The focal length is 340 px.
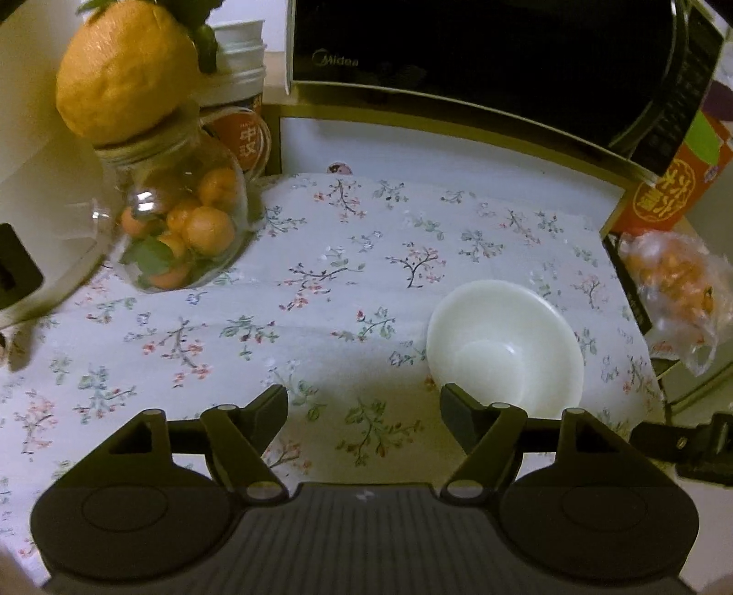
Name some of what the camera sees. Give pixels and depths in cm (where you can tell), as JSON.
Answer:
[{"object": "large citrus fruit", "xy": [124, 73], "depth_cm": 11.1}, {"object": "white appliance", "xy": [41, 183]}, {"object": "black microwave", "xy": [481, 55], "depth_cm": 21.1}, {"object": "flowered tablecloth", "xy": [321, 275], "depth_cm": 26.8}, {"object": "white bowl", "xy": [504, 348], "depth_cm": 24.4}]

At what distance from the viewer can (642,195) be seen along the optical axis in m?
0.45

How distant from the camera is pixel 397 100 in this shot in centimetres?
32.1

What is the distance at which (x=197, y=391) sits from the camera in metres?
0.20

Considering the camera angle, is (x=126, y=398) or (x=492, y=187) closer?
(x=126, y=398)

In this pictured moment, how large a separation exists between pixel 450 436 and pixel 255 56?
0.34 metres

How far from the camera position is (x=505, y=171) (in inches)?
13.87

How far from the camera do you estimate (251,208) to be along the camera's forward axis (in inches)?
11.66

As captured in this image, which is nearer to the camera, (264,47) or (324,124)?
(264,47)

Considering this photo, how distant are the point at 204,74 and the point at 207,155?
65 mm

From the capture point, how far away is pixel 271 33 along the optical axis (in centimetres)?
38.4

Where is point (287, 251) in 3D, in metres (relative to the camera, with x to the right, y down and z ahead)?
(-0.064, -0.049, 0.276)

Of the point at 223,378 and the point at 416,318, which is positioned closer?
the point at 223,378

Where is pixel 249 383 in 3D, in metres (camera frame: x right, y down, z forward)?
(-0.074, 0.047, 0.209)

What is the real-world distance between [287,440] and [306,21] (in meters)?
0.31

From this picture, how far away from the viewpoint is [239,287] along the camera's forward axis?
24.7cm

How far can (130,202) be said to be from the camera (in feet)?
0.66

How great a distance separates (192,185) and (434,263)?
21.1 centimetres
